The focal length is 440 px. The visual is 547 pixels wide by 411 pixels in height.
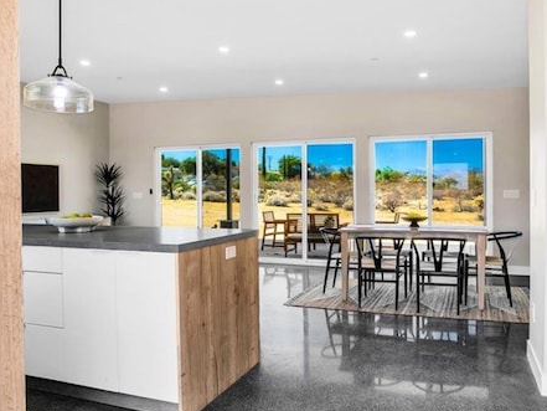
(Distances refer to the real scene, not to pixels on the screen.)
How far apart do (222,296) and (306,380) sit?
0.80m

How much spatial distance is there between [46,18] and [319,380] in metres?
3.88

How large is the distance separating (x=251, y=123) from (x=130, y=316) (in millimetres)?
5477

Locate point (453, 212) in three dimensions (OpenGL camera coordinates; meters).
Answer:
(2.84, -0.12, -6.68)

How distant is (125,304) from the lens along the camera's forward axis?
8.27ft

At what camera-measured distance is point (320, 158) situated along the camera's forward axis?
288 inches

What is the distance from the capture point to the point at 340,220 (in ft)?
23.8

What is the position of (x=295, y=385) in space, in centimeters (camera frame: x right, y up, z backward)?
(15, -115, -283)

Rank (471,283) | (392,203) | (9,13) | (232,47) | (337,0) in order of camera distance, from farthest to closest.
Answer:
1. (392,203)
2. (471,283)
3. (232,47)
4. (337,0)
5. (9,13)

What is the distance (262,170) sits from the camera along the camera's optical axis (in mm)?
7667

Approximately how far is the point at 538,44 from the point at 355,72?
3226mm

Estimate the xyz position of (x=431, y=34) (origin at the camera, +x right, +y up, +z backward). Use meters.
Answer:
(1.58, 1.72, -4.23)

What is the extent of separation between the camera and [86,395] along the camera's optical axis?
273 centimetres

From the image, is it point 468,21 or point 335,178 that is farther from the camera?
point 335,178

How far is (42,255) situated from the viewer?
275cm

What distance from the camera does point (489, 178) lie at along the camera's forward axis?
644 centimetres

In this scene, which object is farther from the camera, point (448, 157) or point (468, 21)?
point (448, 157)

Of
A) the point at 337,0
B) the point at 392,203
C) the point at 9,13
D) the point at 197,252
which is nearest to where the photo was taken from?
the point at 9,13

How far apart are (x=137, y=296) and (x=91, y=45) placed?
3512 millimetres

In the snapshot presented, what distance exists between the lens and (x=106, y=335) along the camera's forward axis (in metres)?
2.60

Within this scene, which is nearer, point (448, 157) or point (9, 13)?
point (9, 13)

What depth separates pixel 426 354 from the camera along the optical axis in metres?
3.22

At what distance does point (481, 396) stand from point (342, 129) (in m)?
5.13
